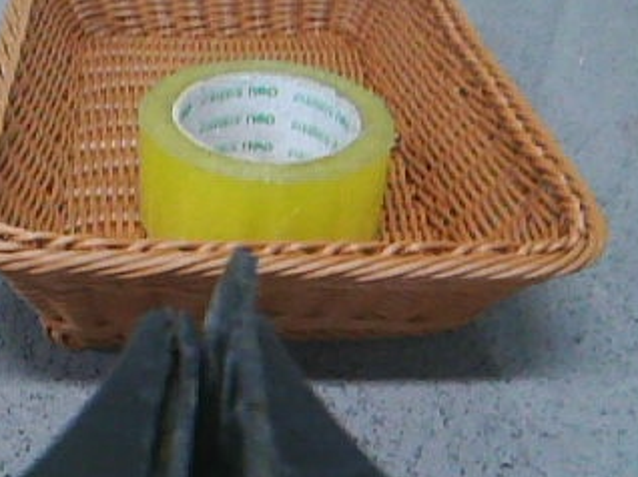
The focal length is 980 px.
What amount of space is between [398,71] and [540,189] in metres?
0.168

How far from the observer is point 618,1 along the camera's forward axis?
760 millimetres

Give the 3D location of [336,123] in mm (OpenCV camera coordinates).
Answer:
(8, -52, 441)

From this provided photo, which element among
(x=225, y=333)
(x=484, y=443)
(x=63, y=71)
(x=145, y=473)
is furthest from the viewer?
(x=63, y=71)

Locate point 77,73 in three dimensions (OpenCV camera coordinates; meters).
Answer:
(-0.137, -0.094, 0.545)

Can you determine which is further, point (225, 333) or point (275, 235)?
point (275, 235)

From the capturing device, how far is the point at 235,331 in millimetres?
111

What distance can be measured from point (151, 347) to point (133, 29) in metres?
0.525

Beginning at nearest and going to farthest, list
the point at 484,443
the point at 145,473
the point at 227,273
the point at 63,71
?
the point at 145,473 → the point at 227,273 → the point at 484,443 → the point at 63,71

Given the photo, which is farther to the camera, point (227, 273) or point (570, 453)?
point (570, 453)

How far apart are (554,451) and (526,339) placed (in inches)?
2.38

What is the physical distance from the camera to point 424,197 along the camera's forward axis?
476 mm

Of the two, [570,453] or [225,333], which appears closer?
[225,333]

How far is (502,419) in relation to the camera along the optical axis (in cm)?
38.0

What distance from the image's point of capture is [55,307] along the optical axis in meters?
0.353

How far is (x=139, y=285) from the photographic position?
0.334 meters

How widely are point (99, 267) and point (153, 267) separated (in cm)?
1.8

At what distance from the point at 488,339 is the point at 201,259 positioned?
144mm

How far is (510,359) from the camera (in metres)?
0.408

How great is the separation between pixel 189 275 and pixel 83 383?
7.3 cm

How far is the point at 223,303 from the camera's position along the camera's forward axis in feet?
0.403

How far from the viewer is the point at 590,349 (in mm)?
418

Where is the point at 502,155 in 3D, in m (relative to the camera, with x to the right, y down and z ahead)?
(0.080, -0.037, 0.440)
